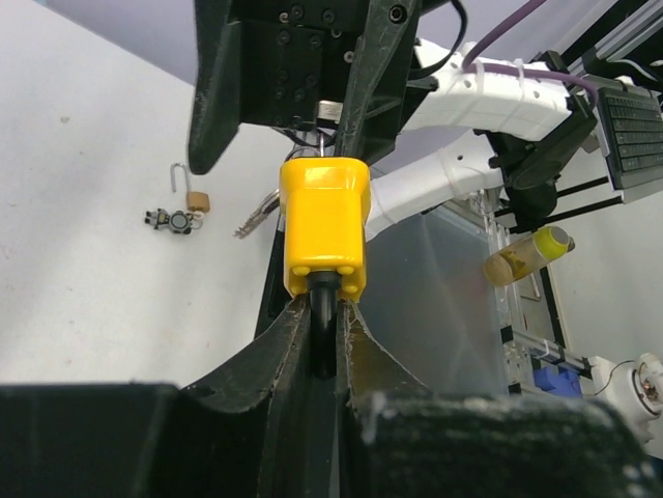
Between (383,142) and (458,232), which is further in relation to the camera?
(458,232)

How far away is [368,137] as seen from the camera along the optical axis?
0.730ft

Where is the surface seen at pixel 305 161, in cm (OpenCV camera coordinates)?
(-0.8, -2.6, 13.5)

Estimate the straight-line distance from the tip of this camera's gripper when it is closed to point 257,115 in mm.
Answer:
128

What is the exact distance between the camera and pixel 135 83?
688 millimetres

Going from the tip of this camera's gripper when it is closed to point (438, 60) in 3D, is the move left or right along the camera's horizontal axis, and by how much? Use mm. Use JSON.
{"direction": "right", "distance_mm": 91}

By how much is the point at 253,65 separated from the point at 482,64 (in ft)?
0.83

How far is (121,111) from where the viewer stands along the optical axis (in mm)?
653

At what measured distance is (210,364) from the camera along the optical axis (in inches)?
21.57

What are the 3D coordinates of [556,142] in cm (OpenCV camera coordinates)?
(23.5, -11.1, 46.2)

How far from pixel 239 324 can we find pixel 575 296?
95.40 inches

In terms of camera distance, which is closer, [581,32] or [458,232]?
[581,32]

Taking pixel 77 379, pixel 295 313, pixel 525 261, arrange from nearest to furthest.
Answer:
pixel 295 313 < pixel 77 379 < pixel 525 261

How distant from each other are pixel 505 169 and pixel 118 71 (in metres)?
0.58

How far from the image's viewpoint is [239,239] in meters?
0.66

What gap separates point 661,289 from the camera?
2091 millimetres

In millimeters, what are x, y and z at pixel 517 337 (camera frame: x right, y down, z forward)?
(374, 178, 887)

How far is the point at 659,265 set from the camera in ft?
7.02

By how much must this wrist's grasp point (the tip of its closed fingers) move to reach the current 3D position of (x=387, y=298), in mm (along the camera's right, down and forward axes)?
(99, 66, 623)

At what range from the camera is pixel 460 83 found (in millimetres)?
378

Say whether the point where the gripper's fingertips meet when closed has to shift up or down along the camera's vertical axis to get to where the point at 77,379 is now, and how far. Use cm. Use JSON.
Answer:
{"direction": "down", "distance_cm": 11.6}

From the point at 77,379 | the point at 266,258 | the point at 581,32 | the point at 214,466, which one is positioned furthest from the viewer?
the point at 581,32

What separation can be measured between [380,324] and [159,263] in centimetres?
35.6

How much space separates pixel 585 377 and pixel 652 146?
0.51 m

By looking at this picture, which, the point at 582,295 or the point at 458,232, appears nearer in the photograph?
the point at 458,232

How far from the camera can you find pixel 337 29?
214mm

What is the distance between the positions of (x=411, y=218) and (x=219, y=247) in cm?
43.4
